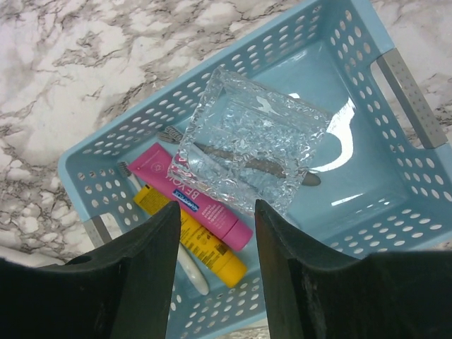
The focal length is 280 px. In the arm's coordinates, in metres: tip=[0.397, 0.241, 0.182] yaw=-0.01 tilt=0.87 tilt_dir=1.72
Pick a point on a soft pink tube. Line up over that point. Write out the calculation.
Soft pink tube: at (151, 165)
Spot straight below the gripper: (238, 194)
Gap right in the image ≈ -0.107 m
Gap up in the image ≈ 0.025 m
Image right, in the arm's axes = (cos(yaw), sin(yaw)) = (cos(-0.01), sin(-0.01)) = (1.000, -0.010)
Image up, in the arm's axes = (-sin(yaw), cos(yaw)) = (0.010, 1.000)
Move = gap right × image right + gap up × image up = -0.107 × (1.000, -0.010) + 0.025 × (0.010, 1.000) = (-0.107, 0.026) m
New position = tip + move = (0.397, 0.241) + (-0.107, 0.026) = (0.290, 0.267) m
Distance to move = √((-0.107)² + 0.026²) = 0.110 m
Lined up before the move (within 0.02 m)? 0.110 ≥ 0.02, so no
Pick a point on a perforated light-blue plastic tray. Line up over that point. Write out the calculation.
Perforated light-blue plastic tray: at (382, 198)
Spot straight below the gripper: (238, 194)
Gap right in the image ≈ 0.135 m
Gap up in the image ≈ -0.014 m
Image right, in the arm's axes = (cos(yaw), sin(yaw)) = (cos(-0.01), sin(-0.01)) = (1.000, -0.010)
Image up, in the arm's axes = (-sin(yaw), cos(yaw)) = (0.010, 1.000)
Move = gap right × image right + gap up × image up = 0.135 × (1.000, -0.010) + (-0.014) × (0.010, 1.000) = (0.135, -0.015) m
New position = tip + move = (0.397, 0.241) + (0.135, -0.015) = (0.532, 0.226) m
Distance to move = √(0.135² + (-0.015)²) = 0.136 m
Lined up before the move (within 0.02 m)? 0.136 ≥ 0.02, so no
